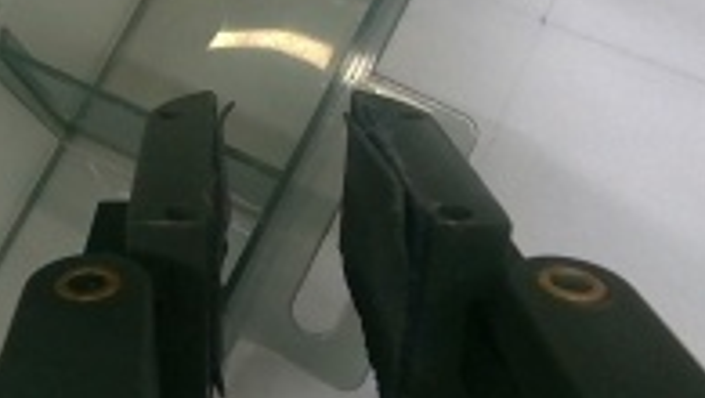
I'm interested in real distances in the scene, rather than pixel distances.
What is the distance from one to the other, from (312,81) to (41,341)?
0.316 ft

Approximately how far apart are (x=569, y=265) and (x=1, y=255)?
0.103 m

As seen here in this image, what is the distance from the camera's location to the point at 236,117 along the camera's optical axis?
14.6 centimetres

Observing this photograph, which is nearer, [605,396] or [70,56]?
[605,396]

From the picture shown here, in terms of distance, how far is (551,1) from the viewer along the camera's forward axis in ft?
0.509

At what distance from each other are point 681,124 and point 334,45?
0.208 ft

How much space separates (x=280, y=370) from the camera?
137 mm

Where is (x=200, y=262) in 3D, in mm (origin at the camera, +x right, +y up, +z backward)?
(-14, -6, -73)

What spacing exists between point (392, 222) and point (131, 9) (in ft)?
0.292

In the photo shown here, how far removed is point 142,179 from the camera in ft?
0.255

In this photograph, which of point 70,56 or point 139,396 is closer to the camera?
point 139,396

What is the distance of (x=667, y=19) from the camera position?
0.510ft

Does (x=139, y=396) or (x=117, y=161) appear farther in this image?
(x=117, y=161)

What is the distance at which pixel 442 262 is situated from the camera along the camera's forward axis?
7.6 cm

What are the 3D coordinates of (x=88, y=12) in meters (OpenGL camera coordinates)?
(-0.046, 0.033, -0.131)

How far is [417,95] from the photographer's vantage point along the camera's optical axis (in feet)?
0.491

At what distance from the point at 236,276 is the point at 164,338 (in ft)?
0.040

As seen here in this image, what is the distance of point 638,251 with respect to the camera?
0.145 m

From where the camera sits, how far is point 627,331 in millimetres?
69

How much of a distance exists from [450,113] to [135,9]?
0.210 feet

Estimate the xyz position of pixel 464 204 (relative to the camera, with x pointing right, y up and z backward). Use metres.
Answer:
(0.010, 0.000, -0.078)
